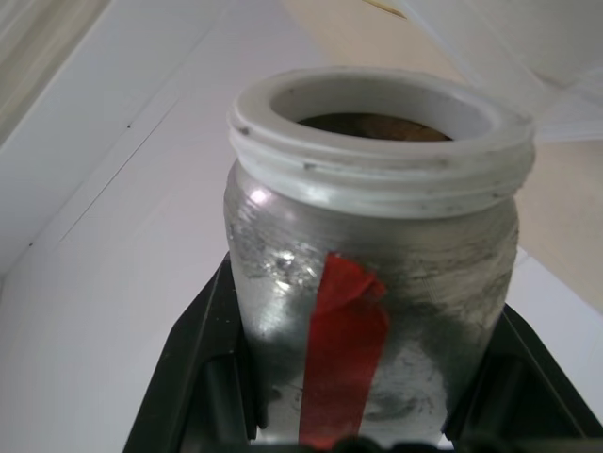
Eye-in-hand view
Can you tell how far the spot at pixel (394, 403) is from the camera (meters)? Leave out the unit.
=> 0.06
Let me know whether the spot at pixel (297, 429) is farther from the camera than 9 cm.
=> No
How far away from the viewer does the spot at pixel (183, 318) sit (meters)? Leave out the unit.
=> 0.07
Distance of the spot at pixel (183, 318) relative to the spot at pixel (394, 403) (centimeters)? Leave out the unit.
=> 4
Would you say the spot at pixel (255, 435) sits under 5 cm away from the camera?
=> No
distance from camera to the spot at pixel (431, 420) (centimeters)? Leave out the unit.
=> 6
